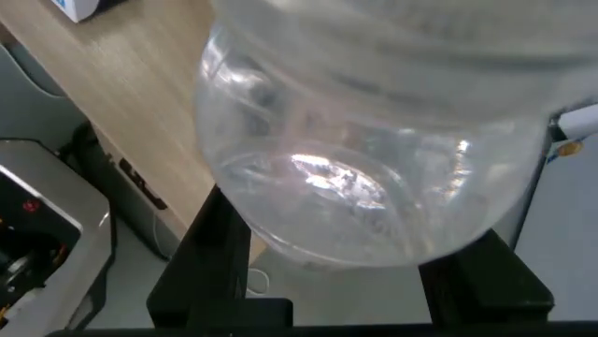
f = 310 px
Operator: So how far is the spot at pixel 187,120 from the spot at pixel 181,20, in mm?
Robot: 173 millimeters.
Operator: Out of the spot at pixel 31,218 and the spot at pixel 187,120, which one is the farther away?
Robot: The spot at pixel 31,218.
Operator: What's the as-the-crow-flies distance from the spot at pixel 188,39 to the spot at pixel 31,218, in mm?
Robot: 646 millimeters.
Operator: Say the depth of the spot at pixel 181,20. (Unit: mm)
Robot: 498 millimeters.
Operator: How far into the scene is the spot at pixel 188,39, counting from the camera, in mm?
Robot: 496 millimeters.
